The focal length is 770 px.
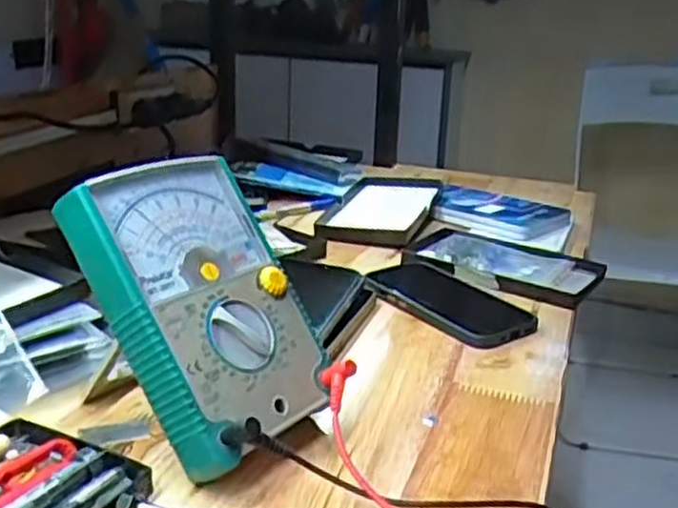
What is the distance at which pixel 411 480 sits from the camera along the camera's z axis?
418mm

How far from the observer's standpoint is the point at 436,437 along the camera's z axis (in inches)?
18.13

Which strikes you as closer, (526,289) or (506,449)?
(506,449)

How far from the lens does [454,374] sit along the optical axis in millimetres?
535

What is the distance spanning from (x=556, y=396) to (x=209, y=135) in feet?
2.50

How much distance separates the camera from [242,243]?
1.532 feet

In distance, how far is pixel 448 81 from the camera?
2.15 metres

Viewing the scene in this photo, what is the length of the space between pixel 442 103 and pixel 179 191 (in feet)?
6.41

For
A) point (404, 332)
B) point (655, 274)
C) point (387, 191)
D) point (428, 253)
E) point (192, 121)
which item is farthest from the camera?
point (655, 274)

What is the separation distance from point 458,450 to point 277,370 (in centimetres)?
11.6

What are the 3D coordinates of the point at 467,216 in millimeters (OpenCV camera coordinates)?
(147, -43, 871)

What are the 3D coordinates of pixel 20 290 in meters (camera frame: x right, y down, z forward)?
(-0.221, 0.025, 0.543)

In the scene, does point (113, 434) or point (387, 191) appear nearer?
point (113, 434)

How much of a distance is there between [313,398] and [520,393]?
0.15 metres

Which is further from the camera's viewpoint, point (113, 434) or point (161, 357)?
point (113, 434)

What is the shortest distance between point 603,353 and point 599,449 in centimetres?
60.1

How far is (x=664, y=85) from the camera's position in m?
1.78

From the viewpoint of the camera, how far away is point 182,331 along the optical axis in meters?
0.40

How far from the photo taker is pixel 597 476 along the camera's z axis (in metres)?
1.66

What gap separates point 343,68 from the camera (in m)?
2.68

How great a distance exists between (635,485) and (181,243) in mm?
1499

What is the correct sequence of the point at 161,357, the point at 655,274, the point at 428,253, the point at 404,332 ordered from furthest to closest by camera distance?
1. the point at 655,274
2. the point at 428,253
3. the point at 404,332
4. the point at 161,357

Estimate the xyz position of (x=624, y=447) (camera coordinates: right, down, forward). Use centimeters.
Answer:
(66.4, 45.1, 175.6)
